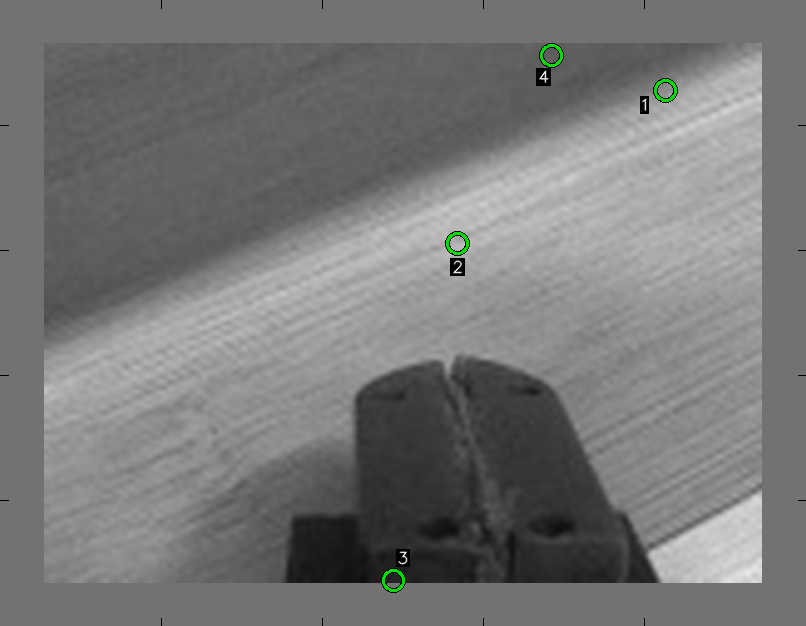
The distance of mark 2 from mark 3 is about 2.8 in.
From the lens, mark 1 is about 6.2 in away.
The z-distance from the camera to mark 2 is 5.5 in.
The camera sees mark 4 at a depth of 6.4 in.
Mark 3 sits 3.0 in from the camera.
